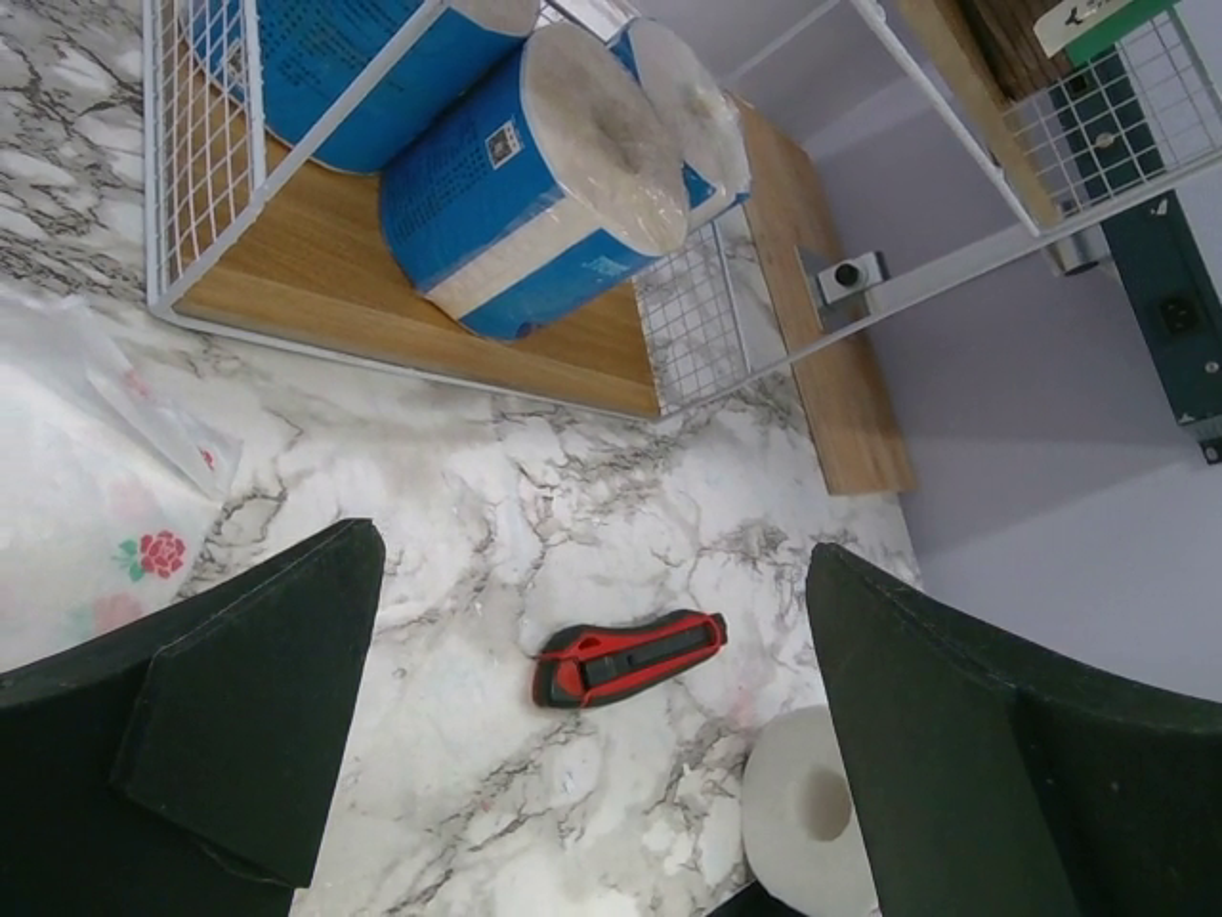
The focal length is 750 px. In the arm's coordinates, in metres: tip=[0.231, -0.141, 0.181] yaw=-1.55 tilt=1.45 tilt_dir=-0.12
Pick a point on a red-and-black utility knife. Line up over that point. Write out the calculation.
Red-and-black utility knife: pixel (592, 667)
Where the gripper would land: (220, 692)
Error right in the picture: about 0.162 m
Error up in the picture: about 0.037 m
Picture right, in the arm's axes = (cos(yaw), sin(yaw)) = (cos(-1.55), sin(-1.55)) = (0.021, -1.000)
Picture up, in the arm's axes = (-sin(yaw), cos(yaw)) = (1.000, 0.021)
Move = error right * picture right + error up * picture up = 0.162 * (0.021, -1.000) + 0.037 * (1.000, 0.021) = (0.040, -0.161) m
Target = tip + move = (0.231, -0.141) + (0.040, -0.161) = (0.271, -0.302) m
Length of the move = sqrt(0.040^2 + (-0.161)^2) = 0.166 m
Lined up to begin with (within 0.02 m)? 0.166 >= 0.02, so no
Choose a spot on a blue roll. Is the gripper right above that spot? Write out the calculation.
Blue roll: pixel (316, 42)
Where the gripper would land: (220, 692)
Error right in the picture: about -0.053 m, ignoring height (the point only appears right of the landing spot because of the viewpoint)
Error up in the picture: about 0.220 m
Picture right, in the arm's axes = (cos(yaw), sin(yaw)) = (cos(-1.55), sin(-1.55)) = (0.021, -1.000)
Picture up, in the arm's axes = (-sin(yaw), cos(yaw)) = (1.000, 0.021)
Move = error right * picture right + error up * picture up = -0.053 * (0.021, -1.000) + 0.220 * (1.000, 0.021) = (0.219, 0.058) m
Target = tip + move = (0.231, -0.141) + (0.219, 0.058) = (0.450, -0.083) m
Length of the move = sqrt(0.219^2 + 0.058^2) = 0.227 m
Lined up (within 0.02 m)? 0.227 >= 0.02, so no
